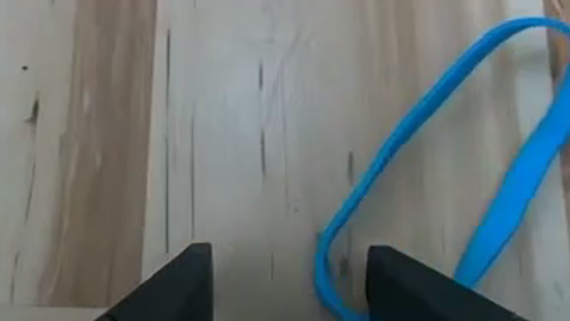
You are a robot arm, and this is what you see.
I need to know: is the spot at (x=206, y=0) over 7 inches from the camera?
no
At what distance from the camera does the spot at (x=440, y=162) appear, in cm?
I'd estimate 12.0 centimetres.
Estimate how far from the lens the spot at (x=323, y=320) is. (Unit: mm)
Roughly 110 millimetres from the viewpoint.
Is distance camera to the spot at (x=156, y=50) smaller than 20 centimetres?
yes
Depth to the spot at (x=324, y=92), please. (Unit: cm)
12.2 centimetres.
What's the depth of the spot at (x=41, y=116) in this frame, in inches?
The depth is 4.5 inches.
